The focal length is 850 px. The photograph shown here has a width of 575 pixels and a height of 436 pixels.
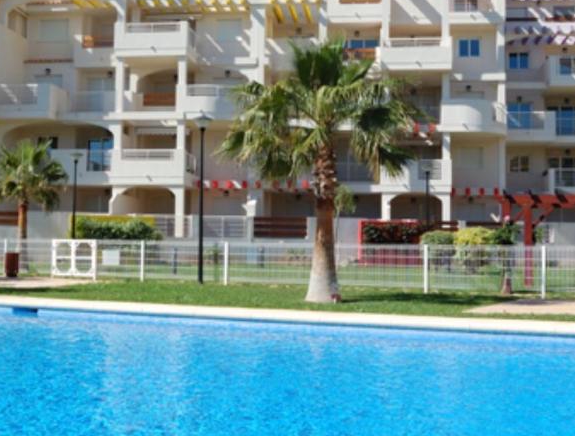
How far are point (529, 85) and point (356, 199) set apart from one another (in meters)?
10.5

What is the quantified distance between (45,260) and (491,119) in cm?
2189

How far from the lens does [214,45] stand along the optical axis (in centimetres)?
4102

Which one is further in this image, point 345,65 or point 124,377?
point 345,65

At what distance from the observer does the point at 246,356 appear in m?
13.4

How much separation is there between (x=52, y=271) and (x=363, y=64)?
1218 centimetres

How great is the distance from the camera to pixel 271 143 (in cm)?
1861

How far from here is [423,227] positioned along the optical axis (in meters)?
35.1

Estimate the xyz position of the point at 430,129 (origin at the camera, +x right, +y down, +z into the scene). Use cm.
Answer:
(646, -403, 3913)

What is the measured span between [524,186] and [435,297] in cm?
2373

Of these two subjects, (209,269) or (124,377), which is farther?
(209,269)

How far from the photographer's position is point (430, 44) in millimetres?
40062

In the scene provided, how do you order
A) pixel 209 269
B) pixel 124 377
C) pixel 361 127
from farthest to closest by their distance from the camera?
1. pixel 209 269
2. pixel 361 127
3. pixel 124 377

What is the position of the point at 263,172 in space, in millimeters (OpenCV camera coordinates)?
(-534, -1007, 18814)

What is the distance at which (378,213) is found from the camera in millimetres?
42067

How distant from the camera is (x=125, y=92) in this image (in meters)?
39.1

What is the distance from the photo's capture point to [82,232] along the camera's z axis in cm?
3333

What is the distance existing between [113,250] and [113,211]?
13.4 m

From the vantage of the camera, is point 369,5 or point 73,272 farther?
point 369,5

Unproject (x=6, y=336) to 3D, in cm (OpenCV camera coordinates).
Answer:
(-496, 210, 1484)

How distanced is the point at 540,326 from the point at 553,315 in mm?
2174

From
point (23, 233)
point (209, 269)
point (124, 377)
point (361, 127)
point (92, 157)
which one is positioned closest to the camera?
point (124, 377)

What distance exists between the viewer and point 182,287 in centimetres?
2254
